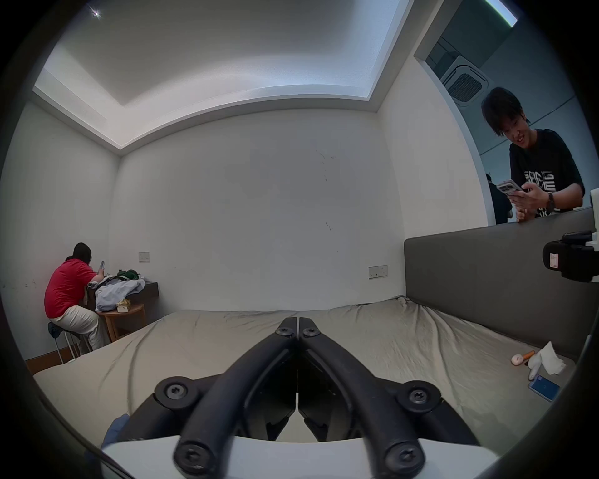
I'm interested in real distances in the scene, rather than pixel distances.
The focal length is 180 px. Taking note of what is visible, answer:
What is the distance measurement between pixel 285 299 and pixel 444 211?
130.3 centimetres

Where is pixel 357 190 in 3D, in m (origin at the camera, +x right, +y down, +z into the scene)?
(0.492, -0.417, 1.414)

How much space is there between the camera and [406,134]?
112.8 cm

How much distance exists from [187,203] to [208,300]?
88.5 cm

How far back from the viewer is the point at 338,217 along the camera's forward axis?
4.572 ft

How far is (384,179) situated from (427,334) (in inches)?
50.53

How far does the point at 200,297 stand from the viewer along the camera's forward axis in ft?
4.36

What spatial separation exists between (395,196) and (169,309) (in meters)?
2.34

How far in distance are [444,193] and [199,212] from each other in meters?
1.87

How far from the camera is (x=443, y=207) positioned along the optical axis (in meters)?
0.89

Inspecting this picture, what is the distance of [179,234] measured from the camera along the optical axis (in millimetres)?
1368

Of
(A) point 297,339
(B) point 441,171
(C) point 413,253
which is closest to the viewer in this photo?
(A) point 297,339

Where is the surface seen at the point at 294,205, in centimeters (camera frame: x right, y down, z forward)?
(-3.7, -27.1, 139.7)

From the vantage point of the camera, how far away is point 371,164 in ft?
4.71

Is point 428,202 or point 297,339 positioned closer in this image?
point 297,339

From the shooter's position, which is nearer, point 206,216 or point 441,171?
point 441,171

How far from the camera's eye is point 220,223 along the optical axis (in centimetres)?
137.9

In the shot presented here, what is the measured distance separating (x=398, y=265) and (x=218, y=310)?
1578 millimetres

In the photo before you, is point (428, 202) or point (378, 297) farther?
point (378, 297)

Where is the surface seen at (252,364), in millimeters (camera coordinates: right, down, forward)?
(-19, 51, 60)

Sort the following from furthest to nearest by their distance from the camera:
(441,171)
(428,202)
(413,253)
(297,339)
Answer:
(413,253) → (428,202) → (441,171) → (297,339)

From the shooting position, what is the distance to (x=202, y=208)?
1388mm

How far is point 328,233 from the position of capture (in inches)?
54.45
